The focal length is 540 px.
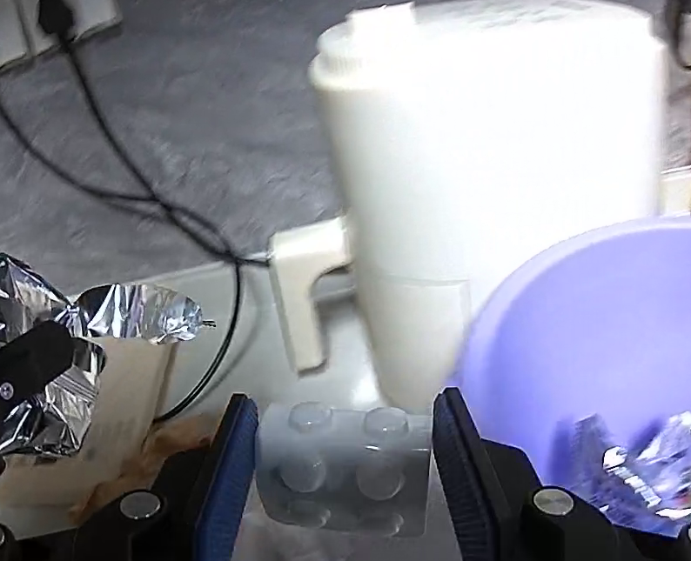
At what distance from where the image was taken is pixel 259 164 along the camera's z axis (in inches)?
18.64

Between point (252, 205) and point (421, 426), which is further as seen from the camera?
point (252, 205)

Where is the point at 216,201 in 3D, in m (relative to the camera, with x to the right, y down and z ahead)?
(-0.121, -0.074, 0.490)

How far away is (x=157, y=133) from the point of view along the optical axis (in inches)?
17.63

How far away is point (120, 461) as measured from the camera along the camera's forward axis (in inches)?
13.95

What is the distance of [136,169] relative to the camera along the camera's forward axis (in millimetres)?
459

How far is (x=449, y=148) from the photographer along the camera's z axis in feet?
0.78

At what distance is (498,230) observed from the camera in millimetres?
257

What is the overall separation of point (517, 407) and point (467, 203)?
99 mm

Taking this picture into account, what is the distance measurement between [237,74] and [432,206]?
25.8 cm

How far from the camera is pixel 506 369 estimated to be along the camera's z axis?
0.662 feet

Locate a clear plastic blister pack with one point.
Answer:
(343, 466)

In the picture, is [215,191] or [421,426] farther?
[215,191]

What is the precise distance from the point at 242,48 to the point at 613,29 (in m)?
0.30

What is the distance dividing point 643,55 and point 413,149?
132mm

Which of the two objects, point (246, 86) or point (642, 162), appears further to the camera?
point (246, 86)

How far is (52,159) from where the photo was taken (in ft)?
1.47

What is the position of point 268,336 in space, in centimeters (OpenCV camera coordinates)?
(-7.2, 5.2, 49.5)
